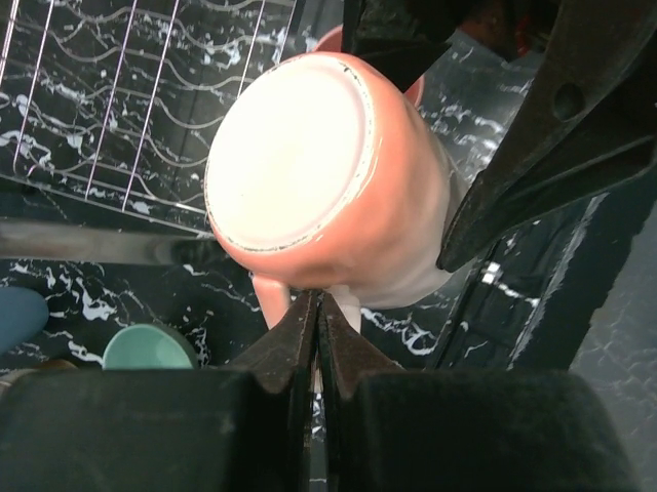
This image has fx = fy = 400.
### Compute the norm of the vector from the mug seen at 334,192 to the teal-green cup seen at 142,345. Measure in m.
0.372 metres

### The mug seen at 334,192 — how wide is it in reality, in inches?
3.3 inches

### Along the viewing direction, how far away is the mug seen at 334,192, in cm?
11.9 centimetres

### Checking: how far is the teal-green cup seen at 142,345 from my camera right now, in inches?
16.4 inches

